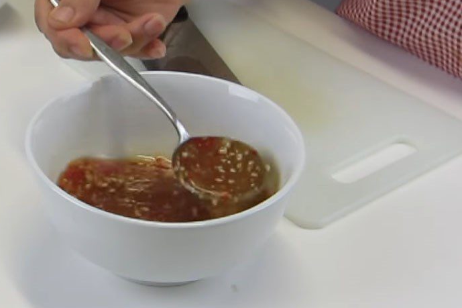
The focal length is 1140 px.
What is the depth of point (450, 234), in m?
0.655
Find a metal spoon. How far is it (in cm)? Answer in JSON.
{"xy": [196, 153], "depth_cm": 64.4}
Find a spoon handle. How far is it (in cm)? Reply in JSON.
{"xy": [129, 76], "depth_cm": 64.5}
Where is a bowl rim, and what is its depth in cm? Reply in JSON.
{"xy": [155, 223], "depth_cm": 54.7}
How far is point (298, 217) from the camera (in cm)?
65.9
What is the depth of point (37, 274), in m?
0.619
